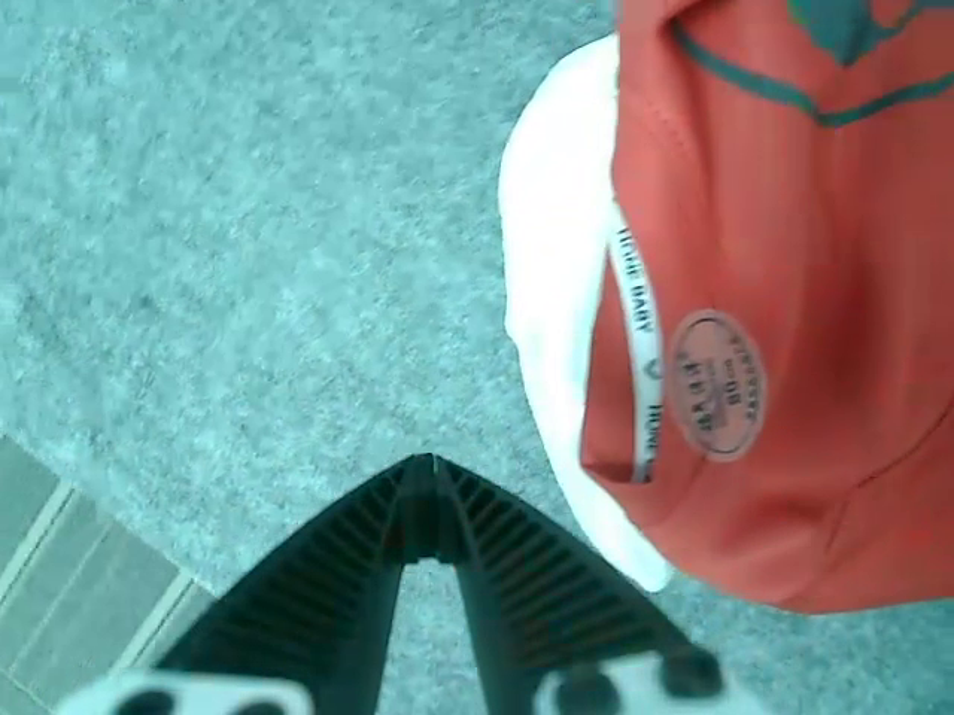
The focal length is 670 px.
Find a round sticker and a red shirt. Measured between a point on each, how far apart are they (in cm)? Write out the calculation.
Round sticker: pixel (723, 385), depth ≈ 16.2 cm
Red shirt: pixel (775, 224), depth ≈ 16.4 cm
Gap in the image plane ≈ 4.1 cm
Depth gap = 16.4 - 16.2 = 0.2 cm
Total distance = sqrt(gap in the image plane^2 + depth gap^2) = sqrt(4.1^2 + 0.2^2) = 4.1 cm
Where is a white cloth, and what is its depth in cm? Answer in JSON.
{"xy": [555, 285], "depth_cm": 19.5}
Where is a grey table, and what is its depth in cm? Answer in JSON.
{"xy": [255, 224], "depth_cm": 23.1}
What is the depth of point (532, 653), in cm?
8.4
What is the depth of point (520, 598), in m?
0.093
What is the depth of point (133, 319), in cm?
24.2
